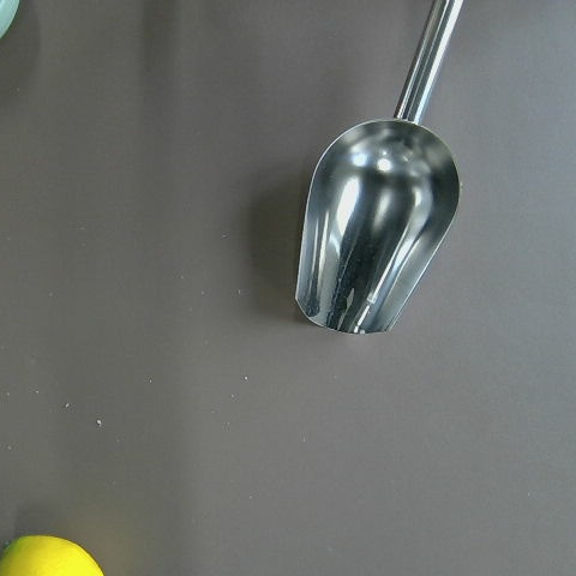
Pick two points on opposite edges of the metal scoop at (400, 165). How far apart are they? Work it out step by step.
Physical size ≈ 8.6 cm
Edges: (327, 151), (458, 177)
Size in pixels = √((458 − 327)² + (177 − 151)²) = 134 px
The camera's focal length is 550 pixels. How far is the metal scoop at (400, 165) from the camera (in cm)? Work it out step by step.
Distance = focal length × physical size / size in pixels = 550 × 8.6 / 134 = 35.3 cm
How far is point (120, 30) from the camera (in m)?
0.415
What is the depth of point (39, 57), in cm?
41.7
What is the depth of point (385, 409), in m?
0.402
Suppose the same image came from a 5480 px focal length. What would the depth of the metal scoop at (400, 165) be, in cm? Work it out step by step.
Distance = focal length × physical size / size in pixels = 5480 × 8.6 / 134 = 351.7 cm
